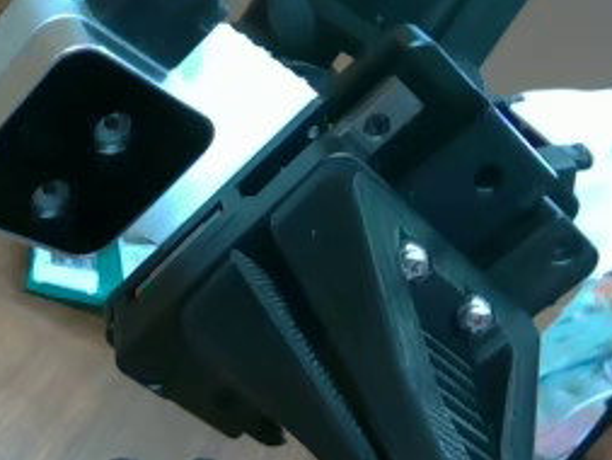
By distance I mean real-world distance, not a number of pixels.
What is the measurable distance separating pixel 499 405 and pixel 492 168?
2.12 inches

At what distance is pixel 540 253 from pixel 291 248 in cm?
6.2

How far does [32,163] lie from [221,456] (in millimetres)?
435

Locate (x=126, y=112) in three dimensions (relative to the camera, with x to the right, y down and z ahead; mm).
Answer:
(-33, -22, 142)

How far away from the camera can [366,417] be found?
0.14 meters

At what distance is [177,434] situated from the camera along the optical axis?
1.730 ft

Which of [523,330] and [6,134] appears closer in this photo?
[6,134]

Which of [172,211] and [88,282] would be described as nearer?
[172,211]

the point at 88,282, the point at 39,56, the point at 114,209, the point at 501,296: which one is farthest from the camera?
the point at 88,282

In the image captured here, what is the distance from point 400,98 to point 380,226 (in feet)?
0.11

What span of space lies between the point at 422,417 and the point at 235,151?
8.0 centimetres

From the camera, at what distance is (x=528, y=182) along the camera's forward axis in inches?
7.28

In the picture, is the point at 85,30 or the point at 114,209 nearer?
the point at 85,30

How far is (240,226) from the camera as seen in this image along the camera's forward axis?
0.17 metres

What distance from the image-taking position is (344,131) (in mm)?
176

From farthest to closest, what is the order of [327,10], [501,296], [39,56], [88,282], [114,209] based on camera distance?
[88,282]
[327,10]
[501,296]
[114,209]
[39,56]

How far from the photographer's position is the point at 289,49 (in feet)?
0.78

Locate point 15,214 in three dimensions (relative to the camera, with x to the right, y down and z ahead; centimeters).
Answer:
(-5.6, -0.3, 14.5)

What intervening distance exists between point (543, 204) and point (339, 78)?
0.175 feet

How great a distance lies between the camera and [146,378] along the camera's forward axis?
0.591ft

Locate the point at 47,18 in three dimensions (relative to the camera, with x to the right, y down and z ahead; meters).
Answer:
(-0.045, -0.037, 0.130)

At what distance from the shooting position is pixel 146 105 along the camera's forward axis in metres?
0.14

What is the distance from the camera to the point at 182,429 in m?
0.53
